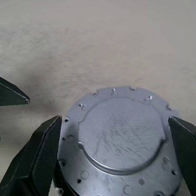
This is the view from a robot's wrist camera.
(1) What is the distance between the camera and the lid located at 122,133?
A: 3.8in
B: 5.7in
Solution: A
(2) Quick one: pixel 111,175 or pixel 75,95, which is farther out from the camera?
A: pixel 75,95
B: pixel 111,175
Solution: A
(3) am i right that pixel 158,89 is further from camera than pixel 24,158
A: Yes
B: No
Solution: A
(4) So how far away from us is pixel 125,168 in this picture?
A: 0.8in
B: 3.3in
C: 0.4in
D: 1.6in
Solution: B
